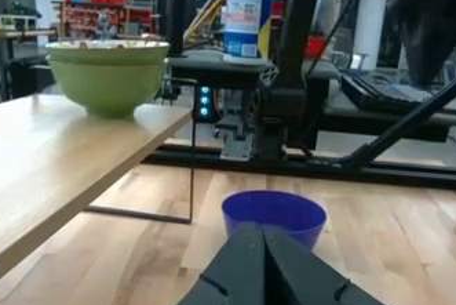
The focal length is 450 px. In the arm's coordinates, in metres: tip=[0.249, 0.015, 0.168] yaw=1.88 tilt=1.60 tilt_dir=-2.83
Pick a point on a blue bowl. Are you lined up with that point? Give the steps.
Blue bowl: pixel (284, 210)
Spot straight below the gripper: below the image
Error right in the image ≈ 0.069 m
Error up in the image ≈ 0.400 m
Image right, in the arm's axes = (cos(yaw), sin(yaw)) = (cos(1.88), sin(1.88)) = (-0.304, 0.953)
Image up, in the arm's axes = (-sin(yaw), cos(yaw)) = (-0.953, -0.304)
Move = error right × image right + error up × image up = 0.069 × (-0.304, 0.953) + 0.400 × (-0.953, -0.304) = (-0.402, -0.056) m
New position = tip + move = (0.249, 0.015) + (-0.402, -0.056) = (-0.153, -0.041) m
Distance to move = √((-0.402)² + (-0.056)²) = 0.406 m
Lined up (within 0.02 m)? 0.406 ≥ 0.02, so no
